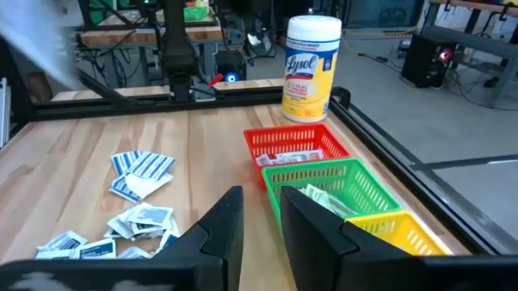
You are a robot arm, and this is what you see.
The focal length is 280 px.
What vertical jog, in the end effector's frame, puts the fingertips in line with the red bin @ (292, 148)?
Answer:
down: 12.1 cm
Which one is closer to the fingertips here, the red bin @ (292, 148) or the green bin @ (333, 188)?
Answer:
the green bin
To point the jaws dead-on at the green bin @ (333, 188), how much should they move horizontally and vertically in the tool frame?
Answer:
right: 13.3 cm, then down: 15.0 cm
